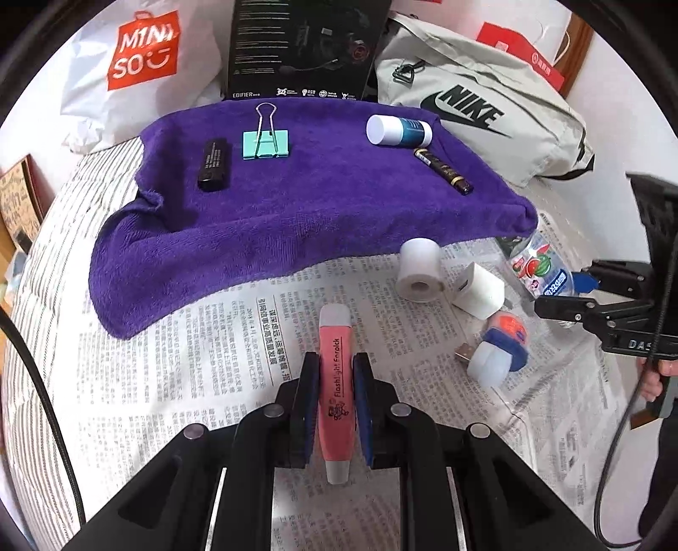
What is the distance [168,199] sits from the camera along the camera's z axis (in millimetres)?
149

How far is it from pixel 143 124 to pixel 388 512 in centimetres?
42.7

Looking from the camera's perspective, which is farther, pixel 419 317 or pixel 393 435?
pixel 419 317

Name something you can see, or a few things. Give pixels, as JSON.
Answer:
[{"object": "plush purple terry towel", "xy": [297, 204]}]

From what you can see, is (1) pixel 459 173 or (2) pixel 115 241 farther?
(1) pixel 459 173

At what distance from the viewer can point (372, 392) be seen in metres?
0.09

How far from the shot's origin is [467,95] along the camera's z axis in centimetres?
26.0

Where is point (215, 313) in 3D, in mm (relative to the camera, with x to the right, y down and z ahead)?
(-67, 11, 134)

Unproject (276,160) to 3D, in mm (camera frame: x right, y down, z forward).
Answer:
(-53, -121, 208)

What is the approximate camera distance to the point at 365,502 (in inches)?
3.66

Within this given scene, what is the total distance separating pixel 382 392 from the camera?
87 millimetres

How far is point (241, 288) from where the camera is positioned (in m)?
0.14

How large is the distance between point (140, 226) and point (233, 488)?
0.14 meters

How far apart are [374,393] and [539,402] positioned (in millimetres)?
140

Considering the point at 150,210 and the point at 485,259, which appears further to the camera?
the point at 485,259

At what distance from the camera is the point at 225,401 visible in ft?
0.36

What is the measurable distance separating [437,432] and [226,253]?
12.2 centimetres

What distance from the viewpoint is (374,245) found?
16.3cm
